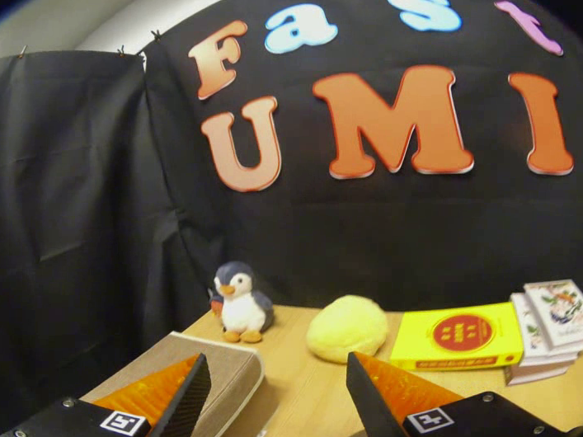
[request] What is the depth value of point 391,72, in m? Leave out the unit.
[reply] 0.568
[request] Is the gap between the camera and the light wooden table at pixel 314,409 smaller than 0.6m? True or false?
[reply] True
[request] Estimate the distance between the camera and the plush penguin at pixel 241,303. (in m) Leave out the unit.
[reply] 0.622
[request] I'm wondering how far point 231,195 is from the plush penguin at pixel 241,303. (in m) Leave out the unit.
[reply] 0.470
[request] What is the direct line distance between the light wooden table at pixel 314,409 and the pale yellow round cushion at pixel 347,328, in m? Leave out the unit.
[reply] 0.186
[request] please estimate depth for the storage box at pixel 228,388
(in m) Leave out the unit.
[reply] 0.264
